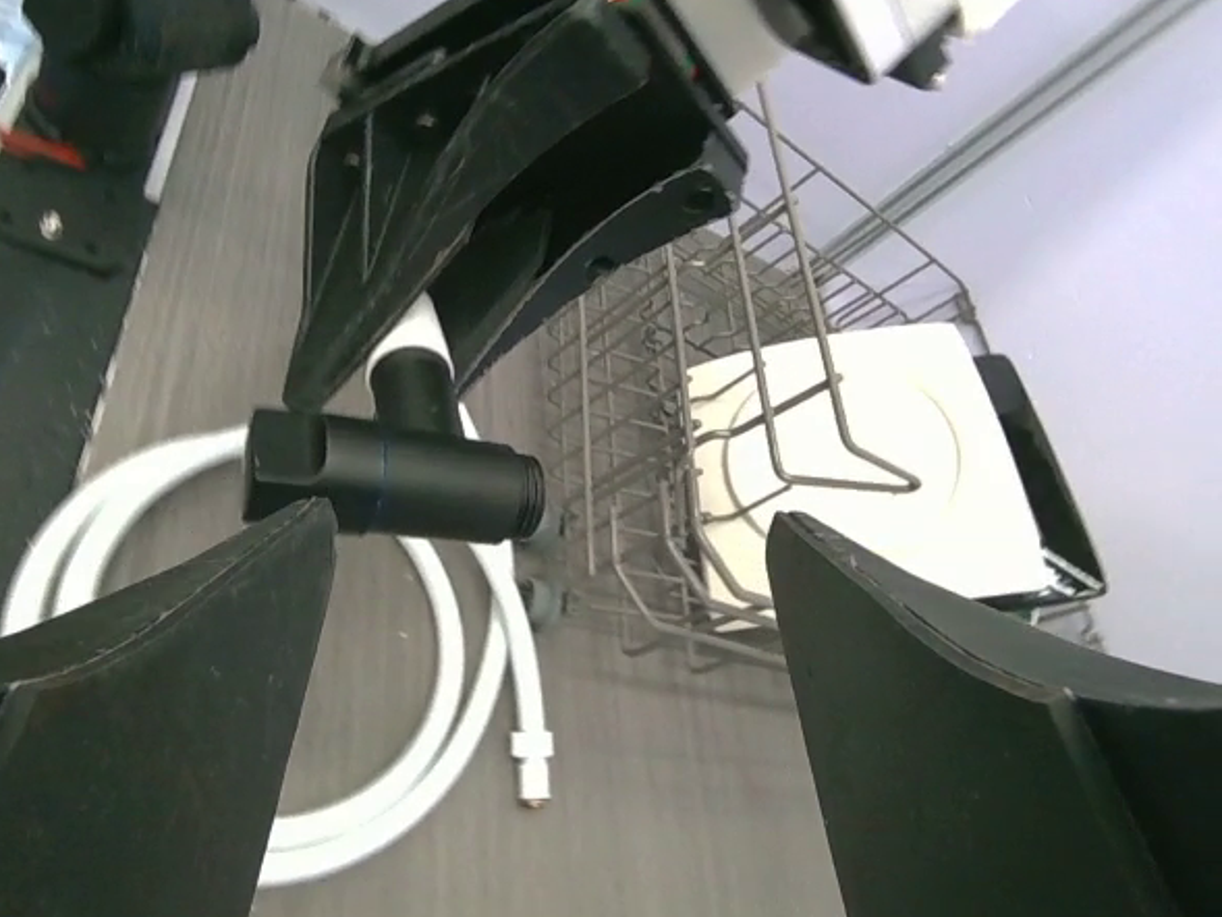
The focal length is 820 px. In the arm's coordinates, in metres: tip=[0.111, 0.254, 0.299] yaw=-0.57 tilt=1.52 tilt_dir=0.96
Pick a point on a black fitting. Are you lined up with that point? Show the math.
Black fitting: pixel (418, 484)
Spot straight below the gripper: (147, 798)
Gap right in the picture ≈ -0.016 m (measured parallel to the ground, though from here the point appears right of the landing spot)
Gap up in the picture ≈ 0.016 m
Picture right, in the arm's axes = (cos(yaw), sin(yaw)) = (cos(-0.57), sin(-0.57)) = (0.842, -0.540)
Picture up, in the arm's axes = (-sin(yaw), cos(yaw)) = (0.540, 0.842)
Move = gap right × picture right + gap up × picture up = -0.016 × (0.842, -0.540) + 0.016 × (0.540, 0.842) = (-0.005, 0.022) m
Goal = tip + move = (0.111, 0.254) + (-0.005, 0.022) = (0.106, 0.276) m
Distance to move = √((-0.005)² + 0.022²) = 0.023 m
Lined up (within 0.02 m)? 0.023 ≥ 0.02, so no
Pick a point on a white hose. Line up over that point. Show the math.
White hose: pixel (63, 569)
Spot straight below the gripper: (147, 798)
Gap right in the picture ≈ -0.061 m
Gap up in the picture ≈ 0.083 m
Picture right, in the arm's axes = (cos(yaw), sin(yaw)) = (cos(-0.57), sin(-0.57)) = (0.842, -0.540)
Picture up, in the arm's axes = (-sin(yaw), cos(yaw)) = (0.540, 0.842)
Move = gap right × picture right + gap up × picture up = -0.061 × (0.842, -0.540) + 0.083 × (0.540, 0.842) = (-0.007, 0.103) m
Goal = tip + move = (0.111, 0.254) + (-0.007, 0.103) = (0.104, 0.357) m
Distance to move = √((-0.007)² + 0.103²) = 0.103 m
Lined up before moving (within 0.02 m)? 0.103 ≥ 0.02, so no
